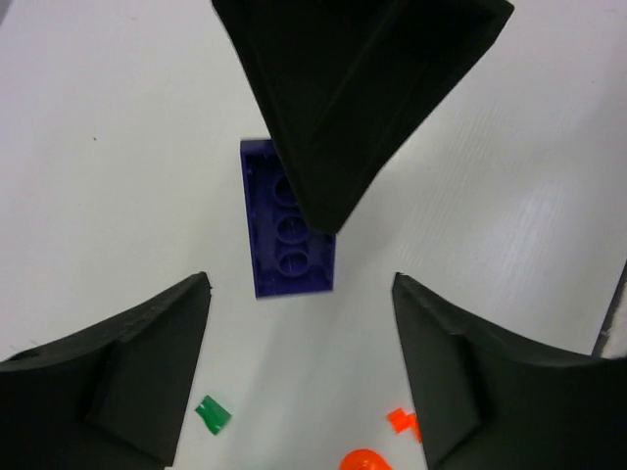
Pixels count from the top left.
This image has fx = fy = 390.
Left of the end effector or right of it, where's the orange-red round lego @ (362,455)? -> right
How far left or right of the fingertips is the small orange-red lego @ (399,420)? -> 3.2 inches right
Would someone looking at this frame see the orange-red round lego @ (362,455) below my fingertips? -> yes
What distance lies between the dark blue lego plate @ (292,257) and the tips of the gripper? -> 0.4 inches
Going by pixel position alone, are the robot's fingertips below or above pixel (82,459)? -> above
